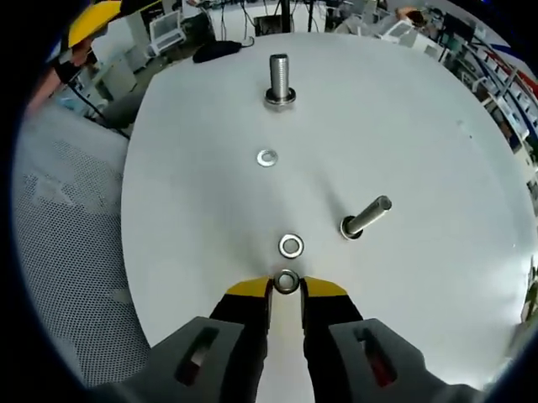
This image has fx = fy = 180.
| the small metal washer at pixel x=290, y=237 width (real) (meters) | 0.019 |
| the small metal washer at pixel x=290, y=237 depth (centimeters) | 13.6 |
